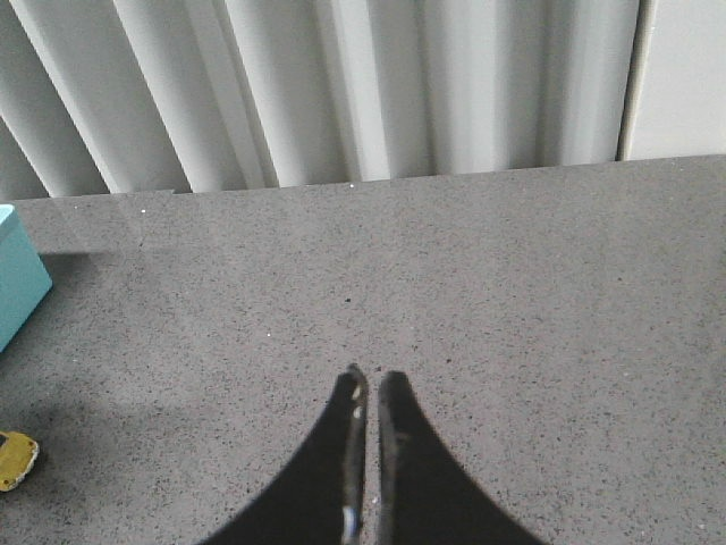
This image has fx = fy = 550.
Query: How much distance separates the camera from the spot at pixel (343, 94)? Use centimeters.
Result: Depth: 64.6 centimeters.
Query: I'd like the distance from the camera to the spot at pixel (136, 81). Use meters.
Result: Looks like 0.674 meters.
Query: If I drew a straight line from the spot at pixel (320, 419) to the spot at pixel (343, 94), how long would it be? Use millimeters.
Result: Best guess: 595 millimeters.
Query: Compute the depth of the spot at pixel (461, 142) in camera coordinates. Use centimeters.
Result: Looks like 66.5 centimeters.
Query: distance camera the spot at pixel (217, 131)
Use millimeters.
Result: It's about 710 millimeters away.
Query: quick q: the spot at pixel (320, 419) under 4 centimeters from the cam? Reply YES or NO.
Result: NO
